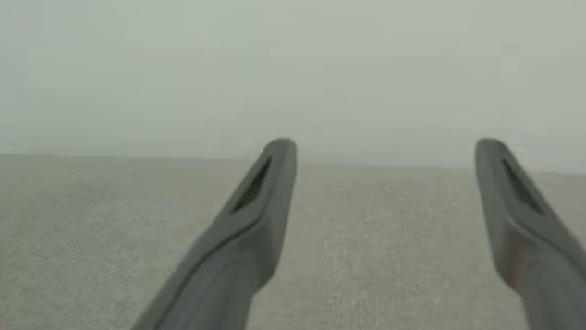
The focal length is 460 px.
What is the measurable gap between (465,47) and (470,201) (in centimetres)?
26.3

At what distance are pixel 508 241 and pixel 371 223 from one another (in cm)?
31.2

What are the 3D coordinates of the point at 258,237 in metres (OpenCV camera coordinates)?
(-0.006, 0.013, 0.085)

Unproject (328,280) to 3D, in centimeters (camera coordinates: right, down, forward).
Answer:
(2.6, 8.2, 33.1)

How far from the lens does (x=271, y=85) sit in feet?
2.26

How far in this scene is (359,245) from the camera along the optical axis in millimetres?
361

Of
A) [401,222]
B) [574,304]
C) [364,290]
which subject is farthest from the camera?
[401,222]

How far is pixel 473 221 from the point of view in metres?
0.37

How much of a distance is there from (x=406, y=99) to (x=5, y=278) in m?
0.48

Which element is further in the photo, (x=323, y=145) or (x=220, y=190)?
(x=323, y=145)

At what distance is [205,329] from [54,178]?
0.55m

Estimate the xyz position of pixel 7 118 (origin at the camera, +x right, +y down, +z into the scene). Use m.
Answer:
(-0.500, -0.085, 0.894)

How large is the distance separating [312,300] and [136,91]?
56.9 centimetres

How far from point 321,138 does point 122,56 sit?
33.7 cm

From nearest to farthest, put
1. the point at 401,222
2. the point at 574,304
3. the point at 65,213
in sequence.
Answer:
the point at 574,304
the point at 401,222
the point at 65,213

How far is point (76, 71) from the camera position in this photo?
79.6cm

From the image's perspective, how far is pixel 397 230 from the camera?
37.3cm

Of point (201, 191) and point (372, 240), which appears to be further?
point (201, 191)

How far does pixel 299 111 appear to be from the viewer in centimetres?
69.2

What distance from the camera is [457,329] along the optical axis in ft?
0.90

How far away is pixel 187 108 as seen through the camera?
756mm

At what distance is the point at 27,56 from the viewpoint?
816 mm

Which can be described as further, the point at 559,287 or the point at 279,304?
the point at 279,304
